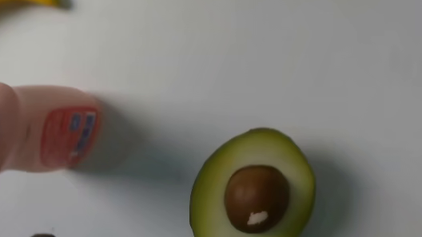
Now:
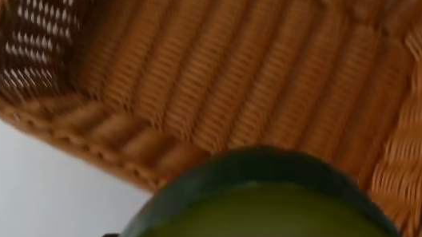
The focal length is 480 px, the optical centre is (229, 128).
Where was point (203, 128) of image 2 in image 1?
out of view
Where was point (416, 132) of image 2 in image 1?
out of view
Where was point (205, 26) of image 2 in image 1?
out of view
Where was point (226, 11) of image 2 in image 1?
out of view
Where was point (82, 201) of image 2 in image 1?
out of view
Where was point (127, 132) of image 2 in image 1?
out of view
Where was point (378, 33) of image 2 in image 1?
out of view
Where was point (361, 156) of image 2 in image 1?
out of view
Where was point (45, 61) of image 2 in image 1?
out of view
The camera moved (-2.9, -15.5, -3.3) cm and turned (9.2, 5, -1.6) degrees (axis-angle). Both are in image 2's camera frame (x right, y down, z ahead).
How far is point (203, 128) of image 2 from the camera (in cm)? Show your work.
Match in image 1: out of view, so can't triangulate
Depth by eye ≈ 35.1 cm
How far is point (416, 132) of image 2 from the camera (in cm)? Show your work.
Match in image 1: out of view, so can't triangulate
Depth by eye ≈ 31.5 cm
